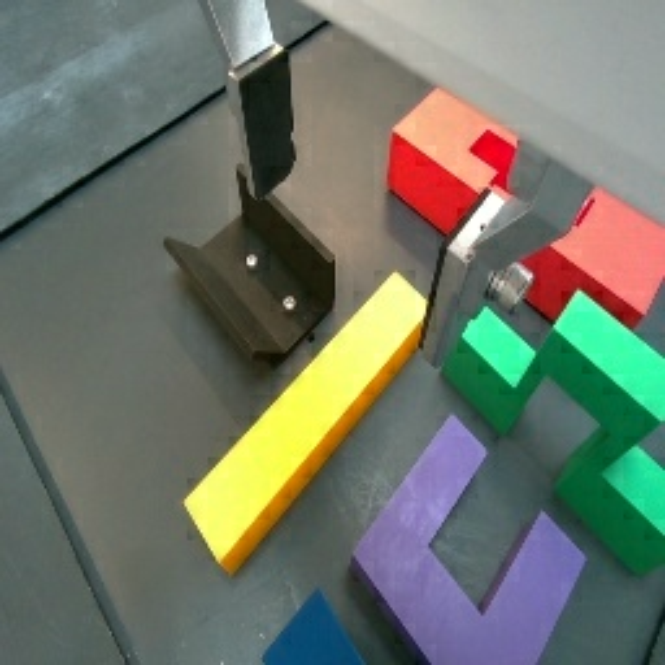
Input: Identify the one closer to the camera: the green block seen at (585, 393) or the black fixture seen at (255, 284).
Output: the green block
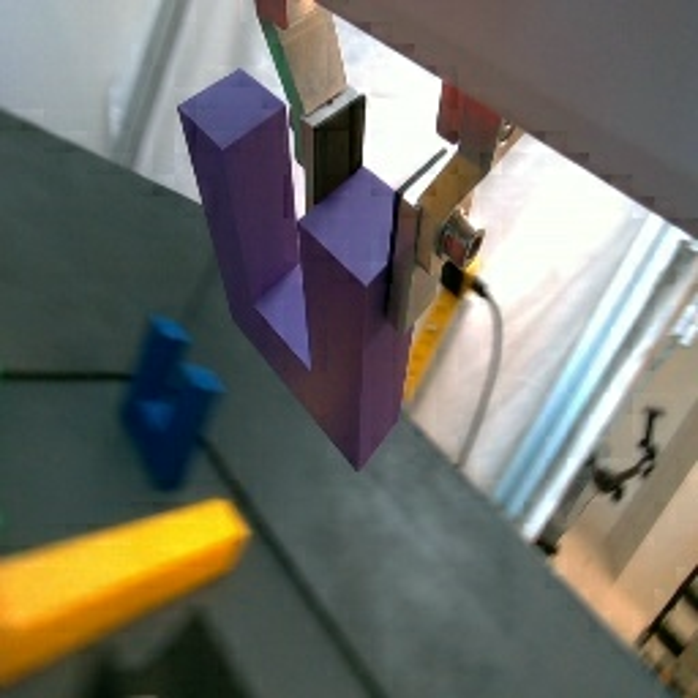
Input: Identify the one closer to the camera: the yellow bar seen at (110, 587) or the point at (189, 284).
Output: the yellow bar seen at (110, 587)
